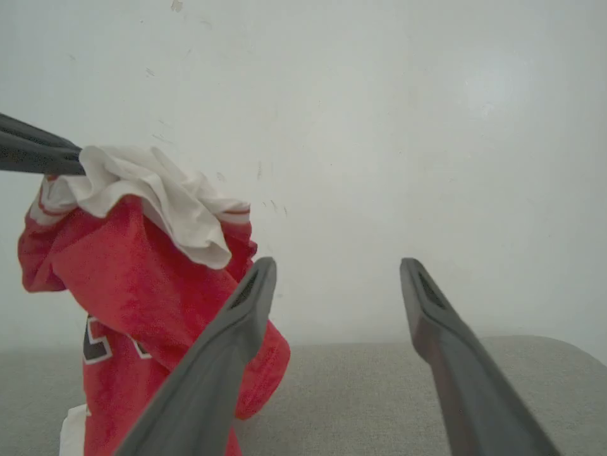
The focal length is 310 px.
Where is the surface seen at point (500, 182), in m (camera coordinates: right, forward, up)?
(0.311, 0.462, 0.072)

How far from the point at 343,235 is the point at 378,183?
0.104m

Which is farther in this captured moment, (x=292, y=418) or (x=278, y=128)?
(x=278, y=128)

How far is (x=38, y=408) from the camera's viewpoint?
1.265ft

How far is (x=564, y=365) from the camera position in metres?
0.370

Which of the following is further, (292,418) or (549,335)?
(549,335)

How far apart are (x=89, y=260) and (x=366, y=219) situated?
1.286 feet

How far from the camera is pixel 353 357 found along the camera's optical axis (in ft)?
1.424

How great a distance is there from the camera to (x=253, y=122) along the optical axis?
48.4 cm

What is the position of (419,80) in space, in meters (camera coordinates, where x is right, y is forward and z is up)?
(0.168, 0.437, 0.216)

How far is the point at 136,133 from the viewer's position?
511mm

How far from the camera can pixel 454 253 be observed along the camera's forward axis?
50.3 cm

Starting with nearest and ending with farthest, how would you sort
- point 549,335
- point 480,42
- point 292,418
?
point 292,418, point 480,42, point 549,335

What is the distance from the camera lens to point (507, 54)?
411 mm

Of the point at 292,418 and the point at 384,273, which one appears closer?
the point at 292,418

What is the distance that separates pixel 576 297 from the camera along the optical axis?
19.46 inches

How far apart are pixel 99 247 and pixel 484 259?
0.526 meters

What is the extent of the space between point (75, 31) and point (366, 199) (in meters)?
0.496

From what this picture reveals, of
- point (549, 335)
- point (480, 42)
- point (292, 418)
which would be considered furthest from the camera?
point (549, 335)

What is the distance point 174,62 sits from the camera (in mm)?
473

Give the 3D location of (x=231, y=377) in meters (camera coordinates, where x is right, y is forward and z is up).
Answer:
(-0.017, 0.076, -0.035)

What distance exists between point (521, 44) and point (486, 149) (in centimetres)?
15.4

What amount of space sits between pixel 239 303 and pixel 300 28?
1.508 ft
